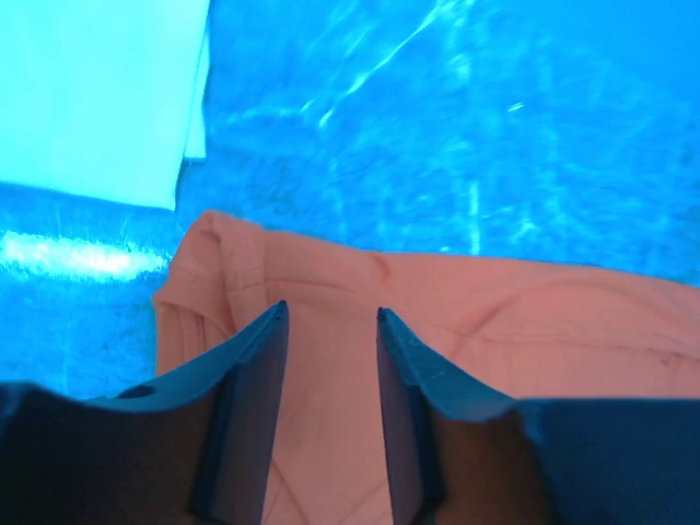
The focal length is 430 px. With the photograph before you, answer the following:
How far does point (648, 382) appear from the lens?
45.3 cm

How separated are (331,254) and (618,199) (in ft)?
1.107

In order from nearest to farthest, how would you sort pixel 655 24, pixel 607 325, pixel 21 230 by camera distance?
pixel 21 230 → pixel 607 325 → pixel 655 24

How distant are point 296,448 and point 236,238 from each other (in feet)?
0.476

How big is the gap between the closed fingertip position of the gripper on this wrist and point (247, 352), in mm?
53

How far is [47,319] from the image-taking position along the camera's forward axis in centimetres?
23.2

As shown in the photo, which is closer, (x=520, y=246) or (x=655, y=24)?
(x=520, y=246)

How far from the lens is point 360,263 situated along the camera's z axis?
1.015 ft

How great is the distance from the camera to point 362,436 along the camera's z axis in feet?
1.007

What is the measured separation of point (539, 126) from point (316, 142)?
229 millimetres

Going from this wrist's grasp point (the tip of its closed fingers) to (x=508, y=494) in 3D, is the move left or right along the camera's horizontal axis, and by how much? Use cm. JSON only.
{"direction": "right", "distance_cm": 2.0}

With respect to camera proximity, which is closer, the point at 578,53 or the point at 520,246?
the point at 520,246

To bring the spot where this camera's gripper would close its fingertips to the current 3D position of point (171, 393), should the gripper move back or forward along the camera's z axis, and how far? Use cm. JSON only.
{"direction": "back", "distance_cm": 7.6}

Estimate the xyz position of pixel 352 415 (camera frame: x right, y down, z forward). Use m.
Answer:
(0.003, 0.107, 0.304)

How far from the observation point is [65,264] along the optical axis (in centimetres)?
23.6

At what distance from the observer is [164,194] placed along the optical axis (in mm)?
248

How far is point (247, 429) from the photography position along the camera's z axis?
93 mm

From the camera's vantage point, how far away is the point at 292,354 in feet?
0.939

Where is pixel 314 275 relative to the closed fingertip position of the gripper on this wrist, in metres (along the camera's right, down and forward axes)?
(-0.017, -0.011, 0.141)

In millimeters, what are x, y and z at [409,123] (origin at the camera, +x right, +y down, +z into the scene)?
(48, -113, 339)

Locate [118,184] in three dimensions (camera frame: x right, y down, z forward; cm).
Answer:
(-12.8, -4.5, 23.6)

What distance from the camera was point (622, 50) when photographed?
45.9 cm

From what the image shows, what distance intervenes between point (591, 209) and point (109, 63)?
426 millimetres

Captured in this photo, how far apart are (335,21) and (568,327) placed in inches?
13.20

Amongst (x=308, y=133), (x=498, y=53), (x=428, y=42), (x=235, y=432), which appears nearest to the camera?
(x=235, y=432)

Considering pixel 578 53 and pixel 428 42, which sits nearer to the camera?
pixel 428 42

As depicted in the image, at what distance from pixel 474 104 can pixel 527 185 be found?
0.292ft
